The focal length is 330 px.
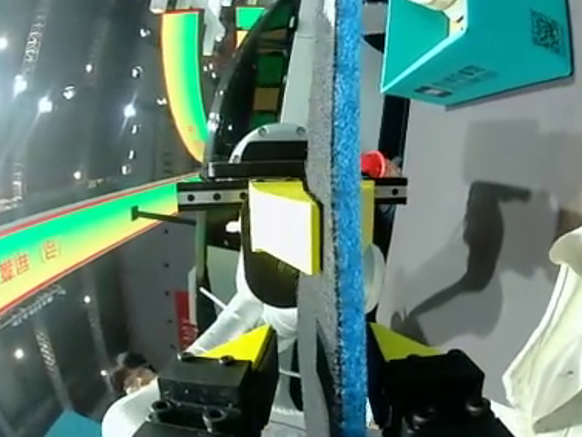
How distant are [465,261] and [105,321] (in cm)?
713.6

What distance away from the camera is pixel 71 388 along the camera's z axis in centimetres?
480.1

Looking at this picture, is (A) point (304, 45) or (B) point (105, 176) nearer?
(A) point (304, 45)

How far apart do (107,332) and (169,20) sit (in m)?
6.650

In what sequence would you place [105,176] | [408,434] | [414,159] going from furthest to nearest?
1. [105,176]
2. [414,159]
3. [408,434]

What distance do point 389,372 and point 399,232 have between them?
0.809 metres

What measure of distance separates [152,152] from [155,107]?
97.2 centimetres

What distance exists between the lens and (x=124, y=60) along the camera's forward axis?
5440mm

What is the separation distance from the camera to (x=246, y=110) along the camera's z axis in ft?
8.683

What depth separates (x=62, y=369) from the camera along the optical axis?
15.281 ft

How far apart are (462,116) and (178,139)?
670.3cm

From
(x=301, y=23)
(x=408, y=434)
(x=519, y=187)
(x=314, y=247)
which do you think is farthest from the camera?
(x=301, y=23)

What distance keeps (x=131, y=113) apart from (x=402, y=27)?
6.718 metres

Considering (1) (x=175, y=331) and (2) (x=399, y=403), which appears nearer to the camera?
(2) (x=399, y=403)

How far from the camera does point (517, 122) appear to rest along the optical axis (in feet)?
1.110

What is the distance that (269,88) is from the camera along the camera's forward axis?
254.6 cm

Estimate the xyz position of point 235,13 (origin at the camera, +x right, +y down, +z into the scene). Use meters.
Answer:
(-1.214, -4.159, 5.675)

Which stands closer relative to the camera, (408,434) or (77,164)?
(408,434)

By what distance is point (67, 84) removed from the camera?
446.4cm

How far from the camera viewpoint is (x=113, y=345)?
6.024m

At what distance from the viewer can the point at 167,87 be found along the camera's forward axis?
606.4cm

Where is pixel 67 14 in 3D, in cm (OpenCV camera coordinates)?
(-406.9, -351.4, 392.5)

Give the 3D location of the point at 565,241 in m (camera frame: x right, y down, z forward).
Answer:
(0.150, 0.014, 0.133)
